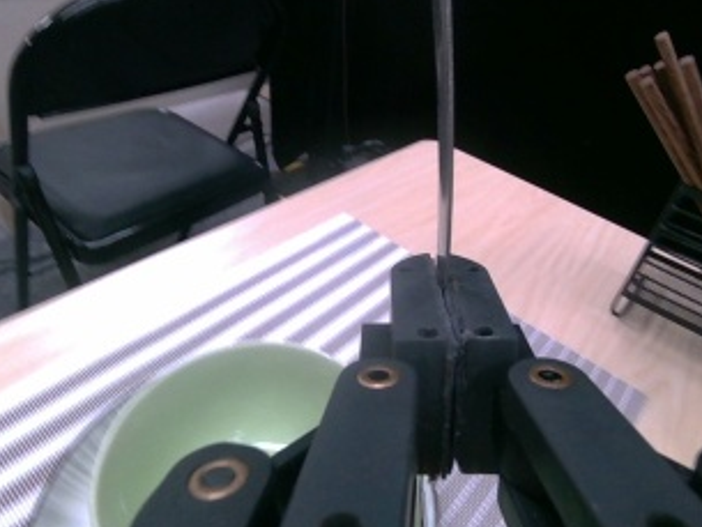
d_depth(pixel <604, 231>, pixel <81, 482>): 10.5 inches
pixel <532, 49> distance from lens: 42.1 inches
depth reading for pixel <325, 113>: 61.1 inches
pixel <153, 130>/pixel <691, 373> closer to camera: Pixel <691, 373>
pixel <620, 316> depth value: 16.1 inches
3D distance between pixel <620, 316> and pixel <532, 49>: 33.7 inches
